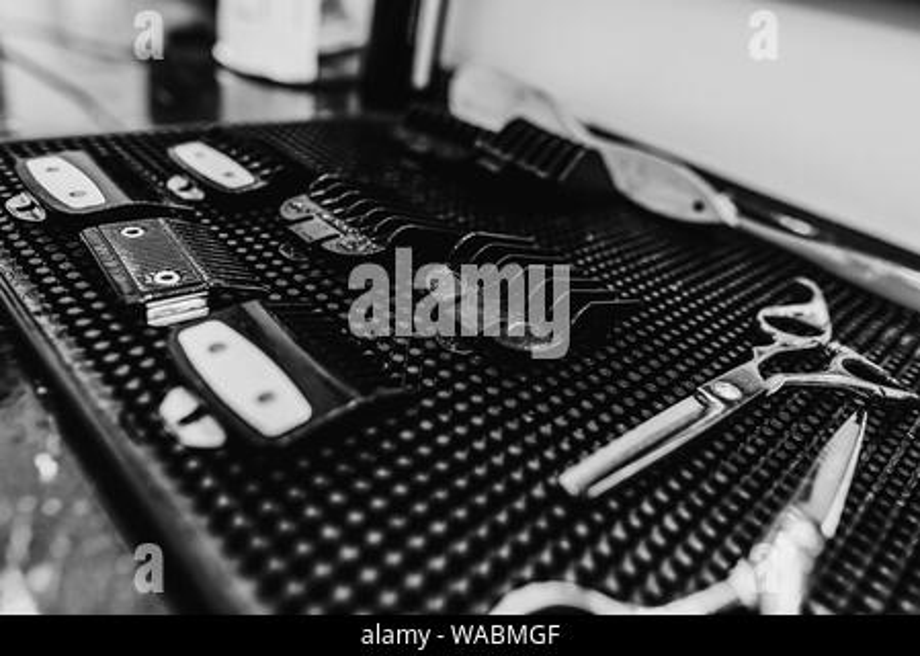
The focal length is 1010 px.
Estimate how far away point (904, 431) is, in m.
0.34
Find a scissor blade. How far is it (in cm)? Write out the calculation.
Pixel: (832, 476)
Endpoints: (816, 521), (859, 411)
Size in pixels = √((859 - 816)² + (521 - 411)²) = 118 px
Physical size ≈ 3.5 cm
Distance from the camera = focal length · physical size / size in pixels = 1010 · 3.5 / 118 = 30.0 cm
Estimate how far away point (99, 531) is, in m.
0.27
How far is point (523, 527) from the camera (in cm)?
27.2
